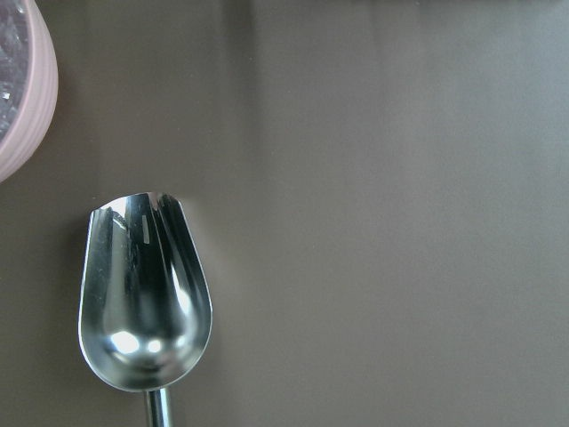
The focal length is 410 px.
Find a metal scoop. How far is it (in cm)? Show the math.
Position in the image: (147, 294)
Endpoints: (139, 391), (155, 193)
Apparent size = sqrt((155 - 139)^2 + (391 - 193)^2) = 199 px
Actual size: about 14.7 cm
Distance from the camera = focal length * actual size / apparent size = 410 * 14.7 / 199 = 30.3 cm
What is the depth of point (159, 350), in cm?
30.9
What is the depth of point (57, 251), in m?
0.332
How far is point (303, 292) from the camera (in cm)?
33.9
